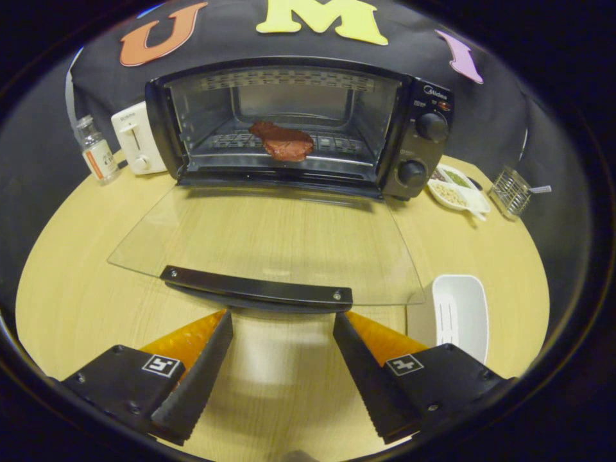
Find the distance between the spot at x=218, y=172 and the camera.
23.9 centimeters
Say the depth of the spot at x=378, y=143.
22.9 centimeters
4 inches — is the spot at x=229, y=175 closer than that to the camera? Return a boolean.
False
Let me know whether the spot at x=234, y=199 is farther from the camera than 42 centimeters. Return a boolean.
False
